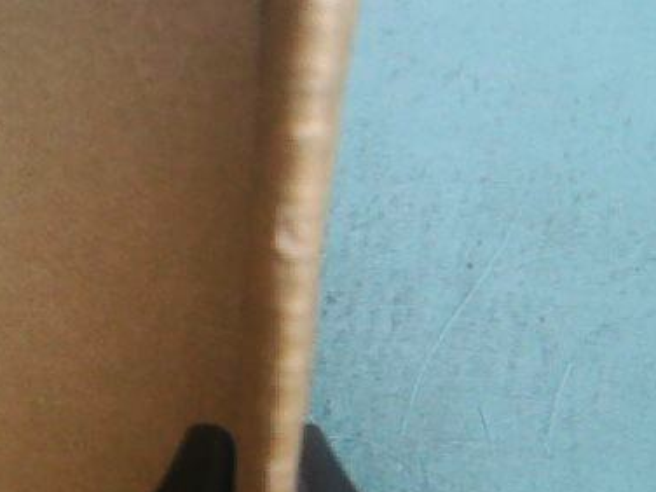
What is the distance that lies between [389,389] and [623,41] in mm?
159

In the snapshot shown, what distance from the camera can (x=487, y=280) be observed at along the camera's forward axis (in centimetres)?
31.5

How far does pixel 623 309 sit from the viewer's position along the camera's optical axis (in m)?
0.318

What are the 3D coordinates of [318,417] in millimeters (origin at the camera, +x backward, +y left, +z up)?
(-298, 3, -59)

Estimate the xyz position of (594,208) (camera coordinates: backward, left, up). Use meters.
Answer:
(-0.325, -0.095, 0.013)

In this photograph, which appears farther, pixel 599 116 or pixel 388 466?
pixel 599 116

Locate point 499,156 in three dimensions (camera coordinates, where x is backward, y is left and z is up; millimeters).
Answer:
(-325, -62, 33)

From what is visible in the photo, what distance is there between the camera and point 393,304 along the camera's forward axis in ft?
1.016

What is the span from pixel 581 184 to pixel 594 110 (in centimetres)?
2.9

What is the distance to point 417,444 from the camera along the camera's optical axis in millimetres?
300

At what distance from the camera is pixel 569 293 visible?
1.041 ft

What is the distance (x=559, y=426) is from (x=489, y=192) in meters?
0.086

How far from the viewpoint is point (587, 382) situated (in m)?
0.311

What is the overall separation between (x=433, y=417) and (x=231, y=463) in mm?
206

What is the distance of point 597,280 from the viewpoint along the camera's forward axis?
0.320 meters

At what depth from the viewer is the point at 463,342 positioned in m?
0.309

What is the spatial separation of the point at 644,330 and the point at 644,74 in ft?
0.316

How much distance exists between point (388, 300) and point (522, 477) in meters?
0.075

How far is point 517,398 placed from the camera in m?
0.307

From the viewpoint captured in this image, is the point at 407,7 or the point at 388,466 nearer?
the point at 388,466
